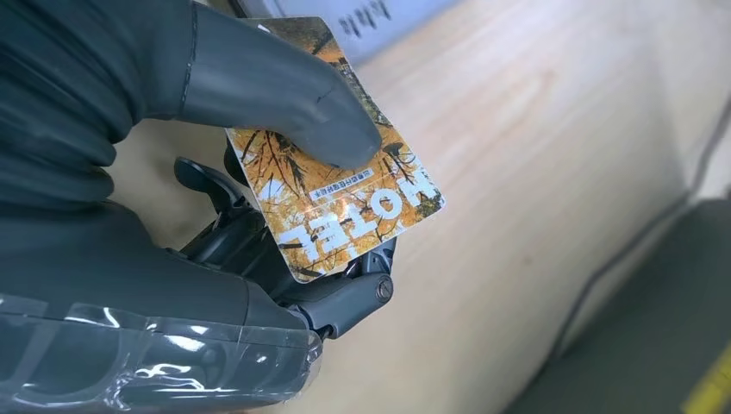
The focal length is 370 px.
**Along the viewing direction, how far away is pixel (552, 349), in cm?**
around 30.9 cm

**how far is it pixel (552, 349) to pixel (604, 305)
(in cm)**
around 6.5 cm

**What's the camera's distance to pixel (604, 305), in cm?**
around 32.4 cm

